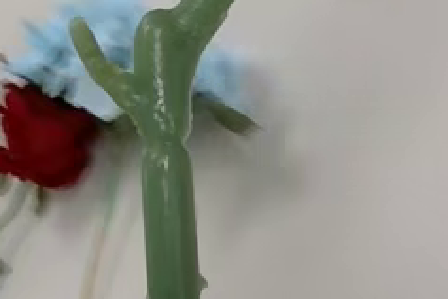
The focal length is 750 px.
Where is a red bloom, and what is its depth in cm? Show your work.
Position in the image: (38, 139)
Edges: (0, 125), (89, 153)
Size in the image = √((89 − 0)² + (153 − 125)²) = 93 px
Actual size ≈ 6.6 cm
Depth = focal length × actual size / size in the image = 750 × 6.6 / 93 = 53.2 cm
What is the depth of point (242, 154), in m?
0.485
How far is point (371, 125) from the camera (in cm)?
44.1
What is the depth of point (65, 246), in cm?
54.2
